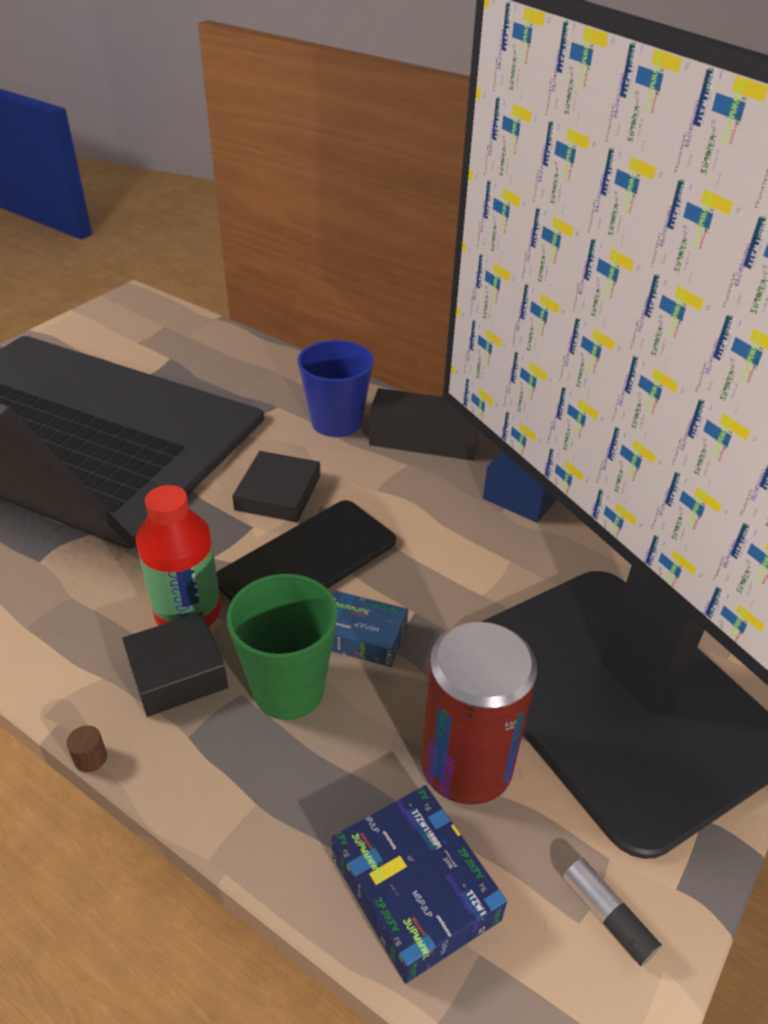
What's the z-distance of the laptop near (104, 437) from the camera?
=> Somewhere near 85.6 cm.
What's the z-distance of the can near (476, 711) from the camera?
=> Somewhere near 50.2 cm.
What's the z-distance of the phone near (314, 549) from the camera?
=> Somewhere near 74.9 cm.
